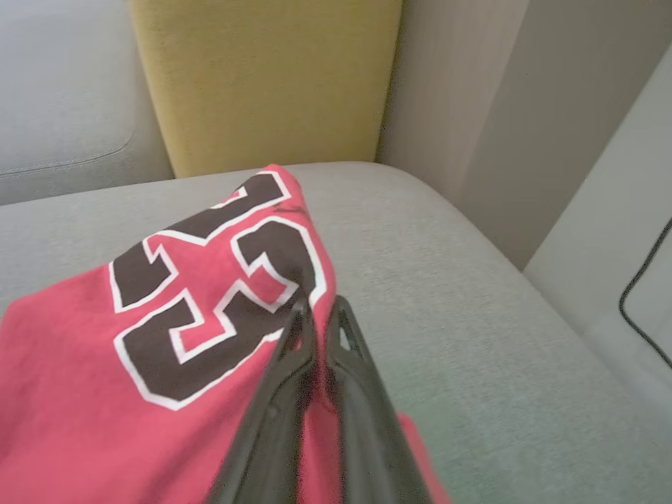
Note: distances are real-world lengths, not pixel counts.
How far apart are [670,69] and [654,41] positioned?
3.7 centimetres

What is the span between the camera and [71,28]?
809mm

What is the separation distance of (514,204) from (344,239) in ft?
1.018

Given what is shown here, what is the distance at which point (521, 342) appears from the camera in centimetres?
23.7

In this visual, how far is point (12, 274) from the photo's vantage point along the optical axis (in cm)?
23.1

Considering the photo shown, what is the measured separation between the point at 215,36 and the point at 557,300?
0.595m

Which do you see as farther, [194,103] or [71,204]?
[194,103]

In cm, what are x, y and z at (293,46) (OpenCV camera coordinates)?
(-4.8, -22.9, 39.8)

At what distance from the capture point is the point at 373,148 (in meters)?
0.550

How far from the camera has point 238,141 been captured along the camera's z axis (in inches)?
17.53

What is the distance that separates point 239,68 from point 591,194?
19.45 inches

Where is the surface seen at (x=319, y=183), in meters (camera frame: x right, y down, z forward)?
(-0.019, -0.076, 0.388)

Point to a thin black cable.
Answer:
(623, 302)

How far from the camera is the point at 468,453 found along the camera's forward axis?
0.175 meters

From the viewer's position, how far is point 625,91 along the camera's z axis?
43.3 centimetres

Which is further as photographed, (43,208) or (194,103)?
(194,103)

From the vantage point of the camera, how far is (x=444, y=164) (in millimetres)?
454

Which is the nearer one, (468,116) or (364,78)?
(468,116)
